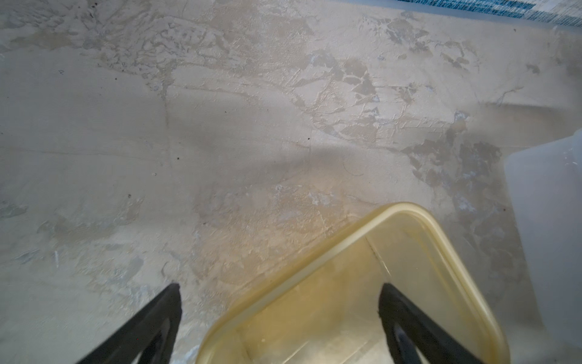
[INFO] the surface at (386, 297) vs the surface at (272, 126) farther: The surface at (272, 126)
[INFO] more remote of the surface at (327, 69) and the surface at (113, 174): The surface at (327, 69)
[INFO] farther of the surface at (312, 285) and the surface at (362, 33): The surface at (362, 33)
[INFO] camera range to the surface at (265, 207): 18.9 cm
